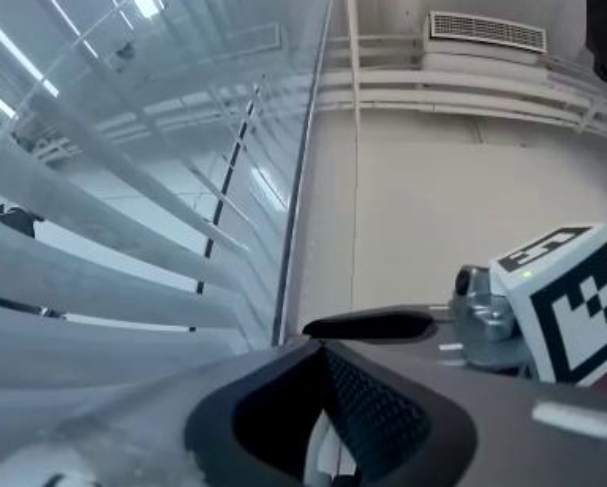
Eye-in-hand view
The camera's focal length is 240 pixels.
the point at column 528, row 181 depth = 1.50 meters
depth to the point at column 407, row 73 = 1.31 meters
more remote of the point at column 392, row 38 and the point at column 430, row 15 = the point at column 392, row 38
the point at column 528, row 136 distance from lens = 1.63 meters
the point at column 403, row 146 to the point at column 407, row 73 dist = 0.59 meters
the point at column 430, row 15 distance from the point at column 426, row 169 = 1.12 meters
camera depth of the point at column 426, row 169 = 1.65 meters
